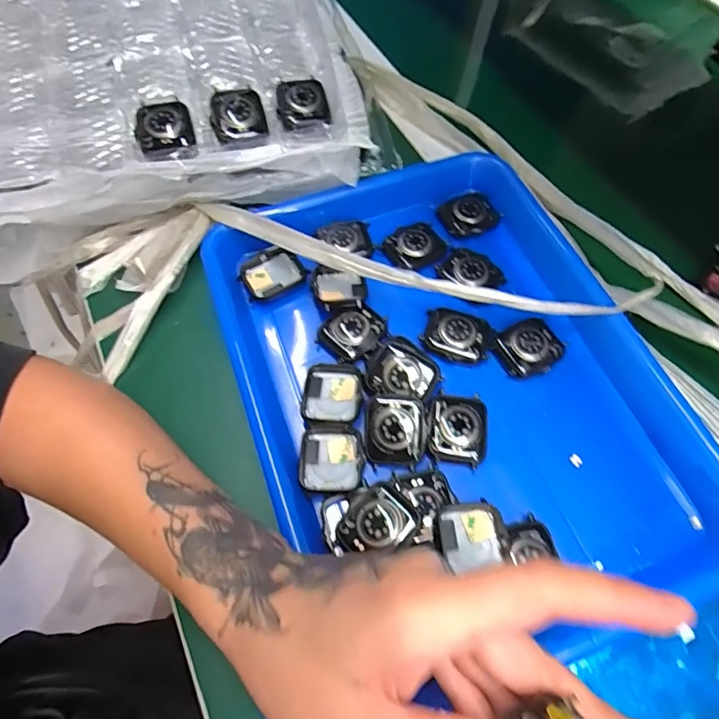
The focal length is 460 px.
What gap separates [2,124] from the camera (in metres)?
0.33

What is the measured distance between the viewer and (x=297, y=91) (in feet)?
1.12

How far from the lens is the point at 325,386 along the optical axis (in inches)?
12.18

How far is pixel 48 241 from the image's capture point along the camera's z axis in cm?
33.4

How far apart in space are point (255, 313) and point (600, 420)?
24.9 cm

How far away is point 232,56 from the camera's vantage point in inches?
13.97

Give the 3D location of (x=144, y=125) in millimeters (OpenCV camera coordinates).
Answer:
(-148, -161, 319)

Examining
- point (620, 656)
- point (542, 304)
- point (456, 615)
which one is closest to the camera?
point (456, 615)

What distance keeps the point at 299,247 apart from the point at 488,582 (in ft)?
0.79

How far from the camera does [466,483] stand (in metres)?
0.28

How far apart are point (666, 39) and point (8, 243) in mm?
793

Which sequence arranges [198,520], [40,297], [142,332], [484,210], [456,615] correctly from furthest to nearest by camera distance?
[40,297] > [484,210] > [142,332] > [198,520] > [456,615]

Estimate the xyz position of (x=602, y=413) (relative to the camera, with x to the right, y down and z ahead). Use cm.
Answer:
(15.8, 3.5, 30.0)

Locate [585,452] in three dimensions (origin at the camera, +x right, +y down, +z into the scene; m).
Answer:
(0.144, 0.059, 0.295)

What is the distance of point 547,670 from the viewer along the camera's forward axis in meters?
0.16

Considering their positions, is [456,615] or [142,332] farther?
[142,332]

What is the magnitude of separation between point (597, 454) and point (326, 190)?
0.27m

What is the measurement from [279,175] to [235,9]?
149 millimetres

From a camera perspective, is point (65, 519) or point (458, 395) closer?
point (458, 395)

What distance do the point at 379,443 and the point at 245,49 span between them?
31.6cm

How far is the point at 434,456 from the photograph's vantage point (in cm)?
28.7

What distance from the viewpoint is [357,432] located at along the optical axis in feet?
0.95

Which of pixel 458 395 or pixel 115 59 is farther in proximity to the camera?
pixel 115 59
